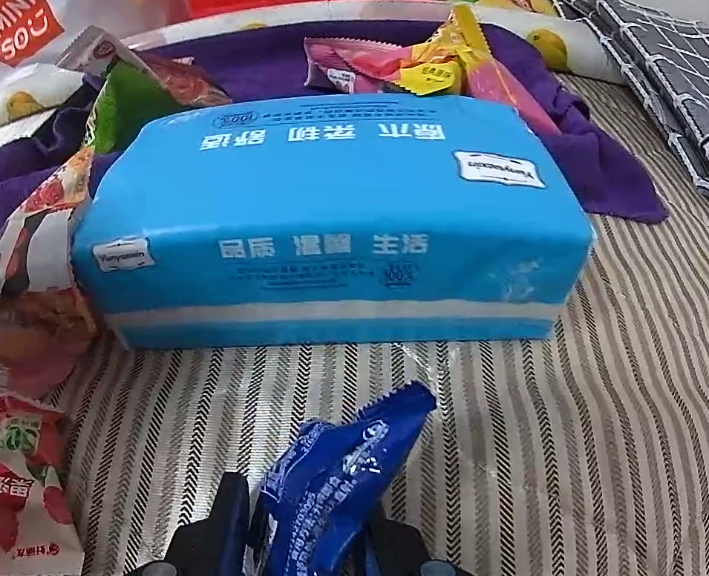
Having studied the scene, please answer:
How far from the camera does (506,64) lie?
0.950 feet

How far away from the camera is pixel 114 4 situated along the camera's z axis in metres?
0.336

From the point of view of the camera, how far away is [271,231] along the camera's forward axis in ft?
0.389

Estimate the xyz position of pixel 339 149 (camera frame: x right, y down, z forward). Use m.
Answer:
(-0.004, -0.042, 0.135)

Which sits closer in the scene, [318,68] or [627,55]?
[318,68]

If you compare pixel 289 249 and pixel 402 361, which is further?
pixel 402 361

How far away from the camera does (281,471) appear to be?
0.098m

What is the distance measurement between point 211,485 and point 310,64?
0.238m

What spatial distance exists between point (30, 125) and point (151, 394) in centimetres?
38.4

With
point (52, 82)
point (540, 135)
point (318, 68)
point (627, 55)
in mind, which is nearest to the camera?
point (540, 135)

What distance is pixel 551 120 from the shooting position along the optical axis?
205 mm

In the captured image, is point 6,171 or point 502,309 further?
point 6,171

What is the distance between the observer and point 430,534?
0.370 feet

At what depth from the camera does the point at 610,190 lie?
20.6 cm

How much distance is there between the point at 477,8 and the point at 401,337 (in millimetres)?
336

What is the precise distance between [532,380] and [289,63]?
0.305 metres

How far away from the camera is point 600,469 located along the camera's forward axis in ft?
0.406

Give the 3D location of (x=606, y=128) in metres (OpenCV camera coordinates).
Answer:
(0.188, -0.125, 0.289)

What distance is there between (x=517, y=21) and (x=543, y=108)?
0.179 metres

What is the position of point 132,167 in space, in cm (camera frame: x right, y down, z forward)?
(-7.3, -4.4, 14.0)

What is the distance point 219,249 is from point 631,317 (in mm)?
161

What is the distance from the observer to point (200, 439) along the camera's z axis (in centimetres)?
13.3

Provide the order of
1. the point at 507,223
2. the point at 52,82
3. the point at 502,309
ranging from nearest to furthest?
the point at 507,223
the point at 502,309
the point at 52,82
